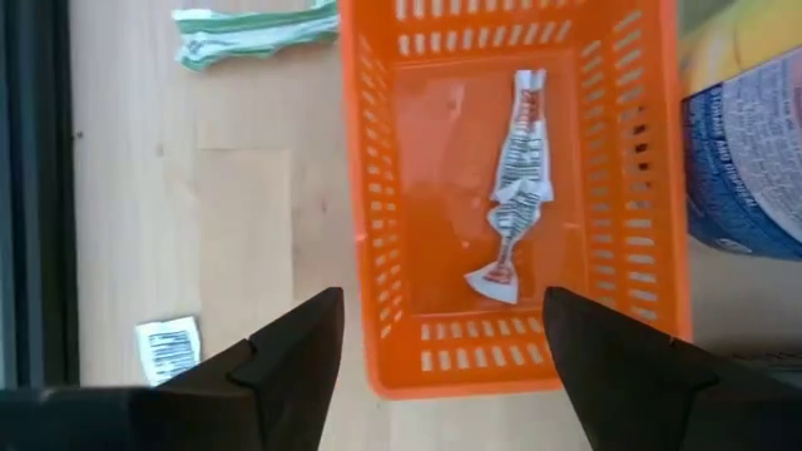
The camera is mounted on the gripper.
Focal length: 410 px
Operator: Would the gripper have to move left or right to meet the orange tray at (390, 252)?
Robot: left
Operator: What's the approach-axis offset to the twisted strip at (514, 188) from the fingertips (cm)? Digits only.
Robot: 8.0
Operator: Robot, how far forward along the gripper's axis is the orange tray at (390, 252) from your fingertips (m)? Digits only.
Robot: 0.062
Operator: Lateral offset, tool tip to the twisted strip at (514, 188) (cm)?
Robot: right: 3.8
